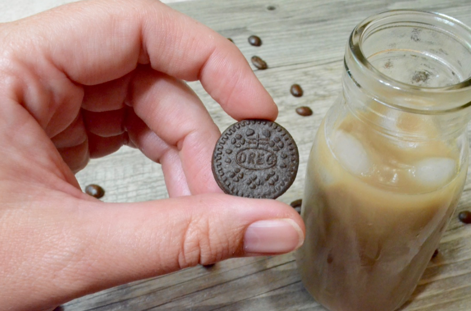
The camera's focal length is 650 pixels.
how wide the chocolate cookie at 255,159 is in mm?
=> 26 millimetres
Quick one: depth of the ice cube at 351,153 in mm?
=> Roughly 200 millimetres.
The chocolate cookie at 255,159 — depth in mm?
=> Around 199 millimetres.
